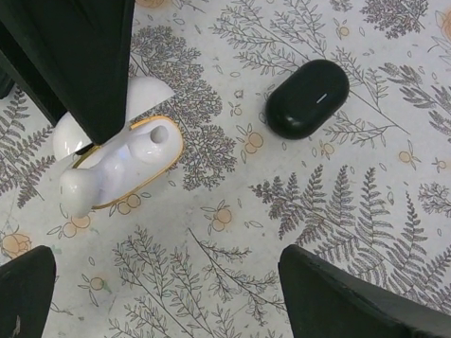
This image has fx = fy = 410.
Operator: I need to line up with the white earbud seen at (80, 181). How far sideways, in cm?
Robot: Something like 3.2 centimeters left.
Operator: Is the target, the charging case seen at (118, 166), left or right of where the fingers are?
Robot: Going by the photo, left.
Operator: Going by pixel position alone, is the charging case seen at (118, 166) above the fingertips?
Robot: Yes.
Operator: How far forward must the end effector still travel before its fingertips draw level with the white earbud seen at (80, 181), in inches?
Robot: About 0.9 inches along the axis.
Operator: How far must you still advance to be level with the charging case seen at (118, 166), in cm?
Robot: 3.5 centimeters.
